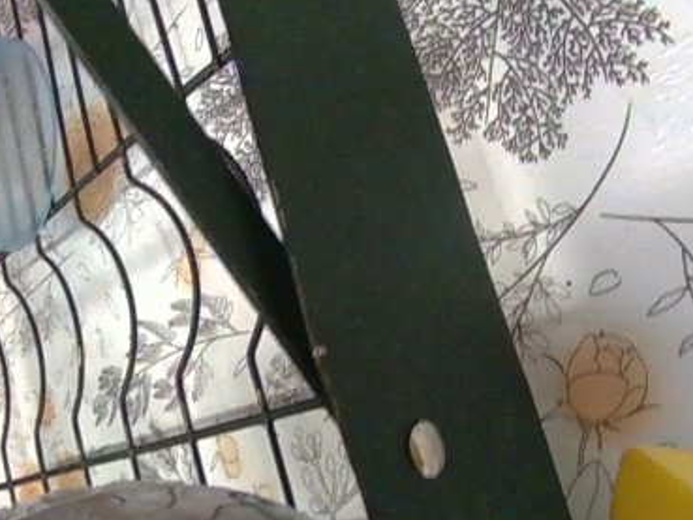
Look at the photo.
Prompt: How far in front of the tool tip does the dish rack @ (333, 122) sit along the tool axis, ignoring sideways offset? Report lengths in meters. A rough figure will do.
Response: 0.04 m

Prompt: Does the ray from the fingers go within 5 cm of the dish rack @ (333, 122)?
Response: yes

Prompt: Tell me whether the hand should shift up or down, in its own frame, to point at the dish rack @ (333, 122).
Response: up

